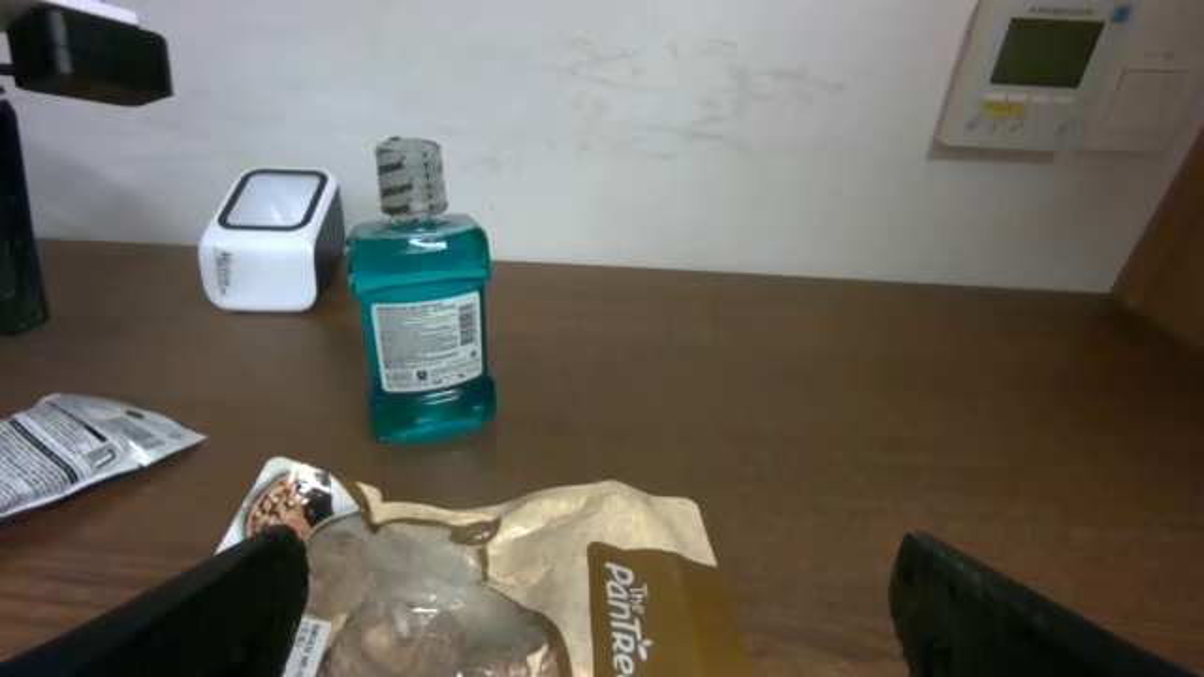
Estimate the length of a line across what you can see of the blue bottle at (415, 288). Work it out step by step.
True size: about 7.0 cm
Edge pixels: (355, 292), (486, 285)
Size in the image = sqrt((486 - 355)^2 + (292 - 285)^2) = 131 px
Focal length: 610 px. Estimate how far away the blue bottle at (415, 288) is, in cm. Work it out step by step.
Distance from the camera = focal length * true size / size in the image = 610 * 7.0 / 131 = 32.6 cm
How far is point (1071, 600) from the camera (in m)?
0.299
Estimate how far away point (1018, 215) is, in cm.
61.9
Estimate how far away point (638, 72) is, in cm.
54.9
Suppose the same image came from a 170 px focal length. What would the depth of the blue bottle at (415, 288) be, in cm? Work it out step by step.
Distance from the camera = focal length * true size / size in the image = 170 * 7.0 / 131 = 9.1 cm
